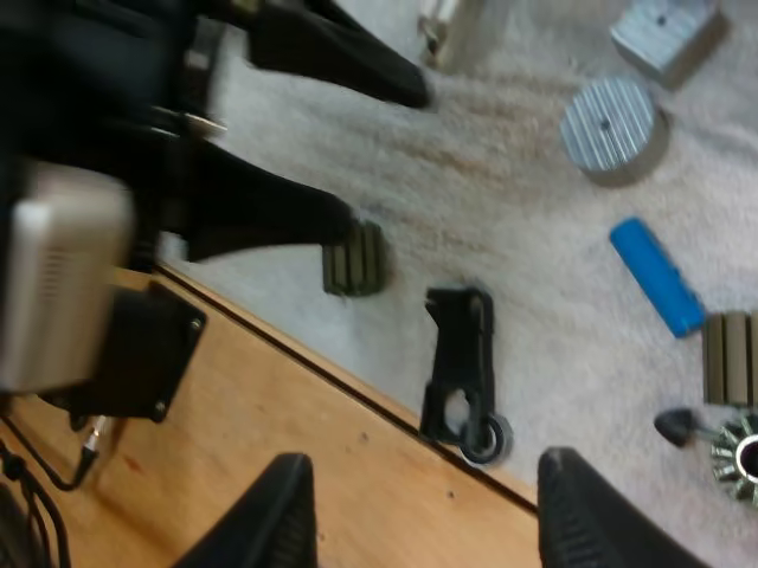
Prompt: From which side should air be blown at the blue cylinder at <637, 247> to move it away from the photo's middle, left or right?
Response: left

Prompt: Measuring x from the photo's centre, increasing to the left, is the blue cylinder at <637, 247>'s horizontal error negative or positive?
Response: negative

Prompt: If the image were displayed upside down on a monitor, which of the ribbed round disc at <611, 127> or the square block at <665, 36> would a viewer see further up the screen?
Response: the ribbed round disc

